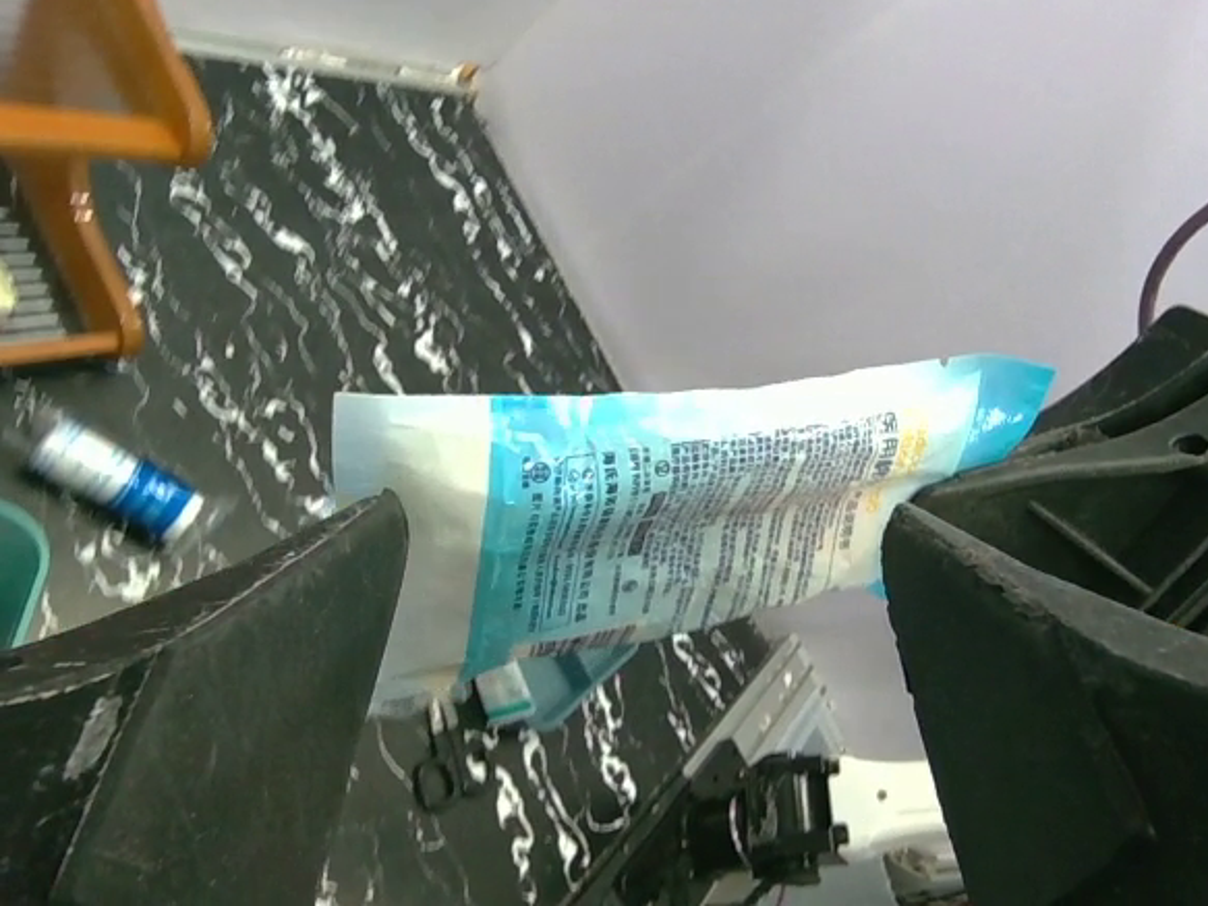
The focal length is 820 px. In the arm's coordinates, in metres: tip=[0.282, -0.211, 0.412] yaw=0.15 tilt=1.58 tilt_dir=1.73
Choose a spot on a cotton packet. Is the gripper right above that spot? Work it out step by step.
Cotton packet: at (583, 521)
Going straight down, the gripper lands at: (564, 554)
Offset right in the image ≈ -0.001 m
Offset up in the image ≈ 0.004 m
Image right, in the arm's axes = (cos(yaw), sin(yaw)) = (cos(0.15), sin(0.15)) = (0.989, 0.149)
Image up, in the arm's axes = (-sin(yaw), cos(yaw)) = (-0.149, 0.989)
Move = offset right × image right + offset up × image up = -0.001 × (0.989, 0.149) + 0.004 × (-0.149, 0.989) = (-0.002, 0.004) m
New position = tip + move = (0.282, -0.211) + (-0.002, 0.004) = (0.280, -0.207) m
Distance to move = √((-0.002)² + 0.004²) = 0.004 m
Lined up (within 0.02 m)? 0.004 < 0.02, so yes
